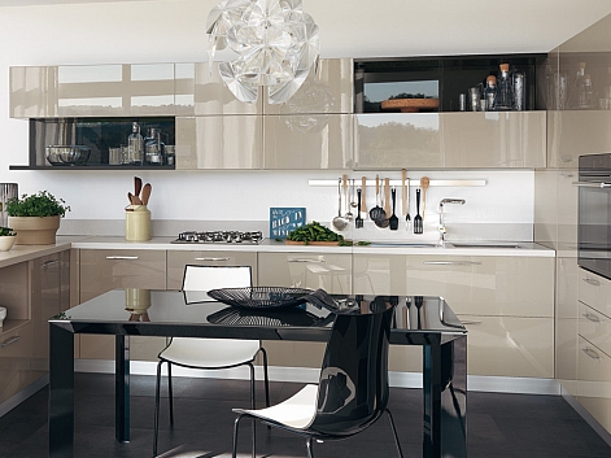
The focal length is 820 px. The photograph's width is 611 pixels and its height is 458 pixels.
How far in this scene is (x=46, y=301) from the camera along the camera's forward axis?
16.1 ft

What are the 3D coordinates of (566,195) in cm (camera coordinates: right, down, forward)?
(149, -19, 490)

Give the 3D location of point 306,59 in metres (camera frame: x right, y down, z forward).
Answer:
(0.00, -0.65, 3.15)

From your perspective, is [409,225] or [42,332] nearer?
[42,332]

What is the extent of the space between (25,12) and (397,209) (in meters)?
3.14

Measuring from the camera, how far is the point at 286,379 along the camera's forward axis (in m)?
5.43

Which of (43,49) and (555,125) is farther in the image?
(43,49)

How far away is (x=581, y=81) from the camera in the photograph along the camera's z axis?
4.54 metres

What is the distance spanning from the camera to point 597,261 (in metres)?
4.23

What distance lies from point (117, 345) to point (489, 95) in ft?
9.80

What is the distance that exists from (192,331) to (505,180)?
3432 millimetres

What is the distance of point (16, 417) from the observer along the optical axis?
4.38 meters

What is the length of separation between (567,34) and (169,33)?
9.07 feet

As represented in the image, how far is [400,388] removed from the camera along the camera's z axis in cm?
537

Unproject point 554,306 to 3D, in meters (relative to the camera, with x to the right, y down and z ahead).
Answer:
(1.50, 0.47, 5.18)

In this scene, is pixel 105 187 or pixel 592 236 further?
pixel 105 187

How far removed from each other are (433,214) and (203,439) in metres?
2.54

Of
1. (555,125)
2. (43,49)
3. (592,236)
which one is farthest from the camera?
(43,49)

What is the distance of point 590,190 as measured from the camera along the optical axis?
435 centimetres

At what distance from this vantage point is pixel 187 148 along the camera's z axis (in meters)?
5.60

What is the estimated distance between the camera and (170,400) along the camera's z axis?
170 inches

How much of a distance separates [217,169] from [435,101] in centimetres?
151

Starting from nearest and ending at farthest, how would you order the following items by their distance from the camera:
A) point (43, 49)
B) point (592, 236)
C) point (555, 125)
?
point (592, 236) < point (555, 125) < point (43, 49)
